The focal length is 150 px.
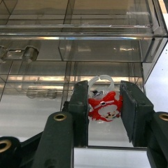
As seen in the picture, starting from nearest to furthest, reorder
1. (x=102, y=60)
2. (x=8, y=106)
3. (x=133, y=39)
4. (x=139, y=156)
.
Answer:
(x=133, y=39)
(x=102, y=60)
(x=139, y=156)
(x=8, y=106)

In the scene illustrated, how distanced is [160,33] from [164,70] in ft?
0.408

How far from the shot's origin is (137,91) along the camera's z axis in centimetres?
8.5

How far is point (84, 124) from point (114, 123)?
0.365ft

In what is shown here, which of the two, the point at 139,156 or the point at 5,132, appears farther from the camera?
the point at 5,132

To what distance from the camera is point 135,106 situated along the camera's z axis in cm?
7.4

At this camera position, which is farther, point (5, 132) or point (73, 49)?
point (5, 132)

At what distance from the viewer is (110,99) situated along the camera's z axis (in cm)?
9.0

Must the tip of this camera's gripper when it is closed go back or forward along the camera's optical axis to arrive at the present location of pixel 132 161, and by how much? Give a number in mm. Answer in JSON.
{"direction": "forward", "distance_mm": 44}

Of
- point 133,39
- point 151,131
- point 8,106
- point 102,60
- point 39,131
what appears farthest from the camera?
point 8,106

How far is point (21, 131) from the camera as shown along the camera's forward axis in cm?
18.2

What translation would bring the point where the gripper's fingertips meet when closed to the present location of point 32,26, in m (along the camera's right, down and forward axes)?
(-0.055, -0.051, 0.010)

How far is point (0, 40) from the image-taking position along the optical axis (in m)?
0.123

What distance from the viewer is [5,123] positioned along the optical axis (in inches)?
7.43

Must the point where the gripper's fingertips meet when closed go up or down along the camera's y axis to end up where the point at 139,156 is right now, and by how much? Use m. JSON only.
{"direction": "down", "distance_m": 0.070}

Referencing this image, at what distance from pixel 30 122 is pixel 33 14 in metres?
0.125

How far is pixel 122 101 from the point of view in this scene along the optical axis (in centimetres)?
9.2

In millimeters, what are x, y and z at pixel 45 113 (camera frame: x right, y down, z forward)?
(-48, 37, 191)

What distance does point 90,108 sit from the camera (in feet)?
0.294

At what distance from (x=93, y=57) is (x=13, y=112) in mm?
130

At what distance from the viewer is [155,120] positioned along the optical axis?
6.6cm

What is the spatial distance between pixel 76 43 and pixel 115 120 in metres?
0.106

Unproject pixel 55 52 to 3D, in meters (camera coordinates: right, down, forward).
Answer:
(-0.024, -0.026, 0.129)

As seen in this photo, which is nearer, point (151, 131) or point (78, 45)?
point (151, 131)

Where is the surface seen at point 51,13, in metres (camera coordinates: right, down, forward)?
(-0.036, -0.078, 0.169)

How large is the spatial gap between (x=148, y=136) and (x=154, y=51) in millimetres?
72

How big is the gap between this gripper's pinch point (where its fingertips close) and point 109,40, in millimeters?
39
